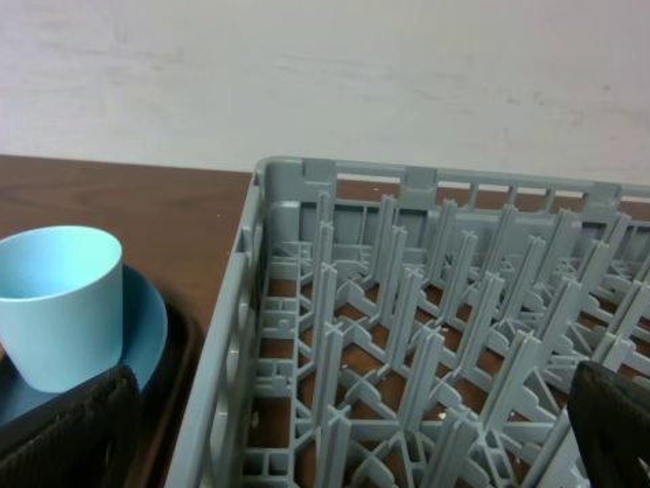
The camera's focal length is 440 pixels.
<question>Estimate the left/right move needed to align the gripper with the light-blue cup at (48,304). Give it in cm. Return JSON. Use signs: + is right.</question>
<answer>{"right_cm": -15.2}</answer>
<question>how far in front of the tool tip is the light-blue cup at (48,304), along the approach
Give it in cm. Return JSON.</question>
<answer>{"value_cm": 11.8}</answer>
